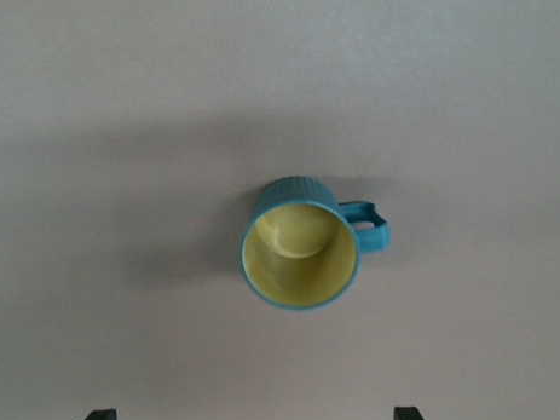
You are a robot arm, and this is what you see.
Where does the cup sit, left or right, with respect to the gripper?
Answer:
right
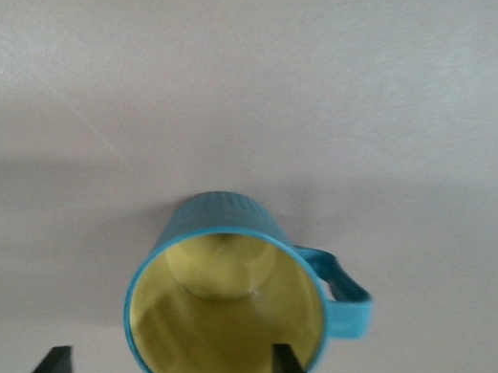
Where does the cup sit, left or right, with respect to the gripper?
Answer:
right
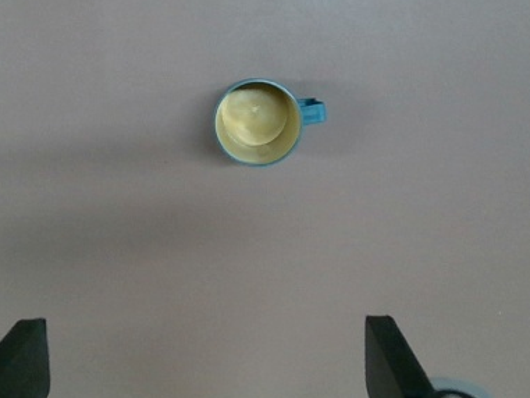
Where does the cup sit, left or right, with respect to the gripper?
Answer:
right
